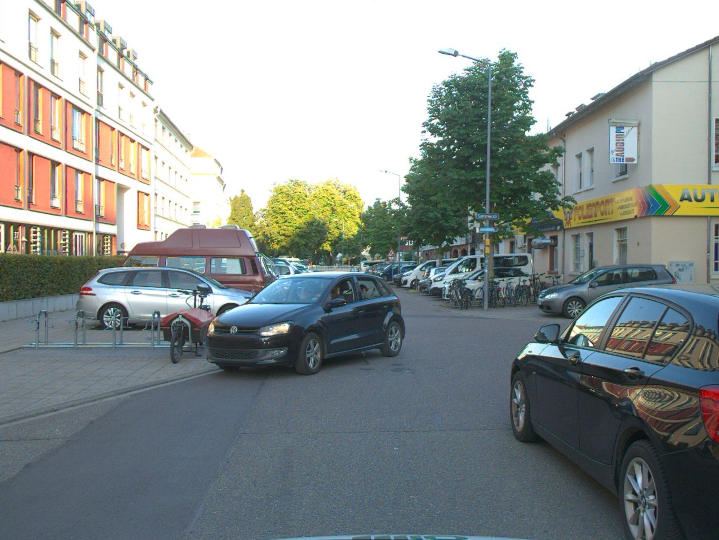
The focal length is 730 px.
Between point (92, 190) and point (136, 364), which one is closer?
point (136, 364)

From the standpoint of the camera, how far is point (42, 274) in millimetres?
21399

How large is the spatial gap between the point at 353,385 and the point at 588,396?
188 inches

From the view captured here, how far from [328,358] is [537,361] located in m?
4.96

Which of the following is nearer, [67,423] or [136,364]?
[67,423]

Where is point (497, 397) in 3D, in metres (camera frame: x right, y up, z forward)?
(1.62, -1.43, 8.51)

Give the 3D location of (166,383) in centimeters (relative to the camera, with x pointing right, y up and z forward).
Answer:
(-268, -150, 1010)

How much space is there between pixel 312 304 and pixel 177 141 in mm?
65769

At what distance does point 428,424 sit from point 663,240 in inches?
813

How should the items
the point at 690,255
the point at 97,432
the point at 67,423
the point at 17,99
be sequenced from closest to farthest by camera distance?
the point at 97,432 < the point at 67,423 < the point at 690,255 < the point at 17,99

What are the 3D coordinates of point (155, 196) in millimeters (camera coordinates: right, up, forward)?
(-17000, 5831, 60713)

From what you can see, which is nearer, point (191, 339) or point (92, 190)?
point (191, 339)

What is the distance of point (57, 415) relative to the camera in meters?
8.14

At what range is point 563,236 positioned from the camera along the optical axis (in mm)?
34983

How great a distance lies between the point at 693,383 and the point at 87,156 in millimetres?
45646

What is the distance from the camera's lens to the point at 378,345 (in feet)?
39.0

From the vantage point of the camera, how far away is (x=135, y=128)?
180 ft

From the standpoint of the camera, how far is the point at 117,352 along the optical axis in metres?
13.1

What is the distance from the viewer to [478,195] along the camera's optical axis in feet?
93.6

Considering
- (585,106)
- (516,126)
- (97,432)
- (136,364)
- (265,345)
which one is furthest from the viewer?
(585,106)

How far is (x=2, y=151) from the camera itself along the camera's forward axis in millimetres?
33624

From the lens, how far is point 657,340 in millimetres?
4215

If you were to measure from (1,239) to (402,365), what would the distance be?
2839 centimetres
